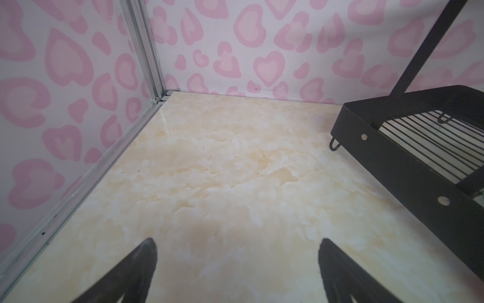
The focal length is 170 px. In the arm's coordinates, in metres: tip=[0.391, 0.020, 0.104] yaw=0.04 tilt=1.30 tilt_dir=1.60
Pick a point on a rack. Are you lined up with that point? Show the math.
Rack: pixel (393, 157)
Going straight down, the gripper lands at: (233, 289)
Gap right in the image ≈ 0.185 m
Gap up in the image ≈ 0.105 m
Image right, in the arm's axes = (cos(yaw), sin(yaw)) = (cos(0.04), sin(0.04)) = (0.999, 0.040)
Image up, in the arm's axes = (-sin(yaw), cos(yaw)) = (-0.040, 0.999)
Move = gap right · image right + gap up · image up = 0.185 · (0.999, 0.040) + 0.105 · (-0.040, 0.999) = (0.181, 0.112) m
Goal = tip + move = (0.391, 0.020) + (0.181, 0.112) = (0.572, 0.132) m
Length of the move = √(0.181² + 0.112²) = 0.213 m
Lined up (within 0.02 m)? 0.213 ≥ 0.02, so no
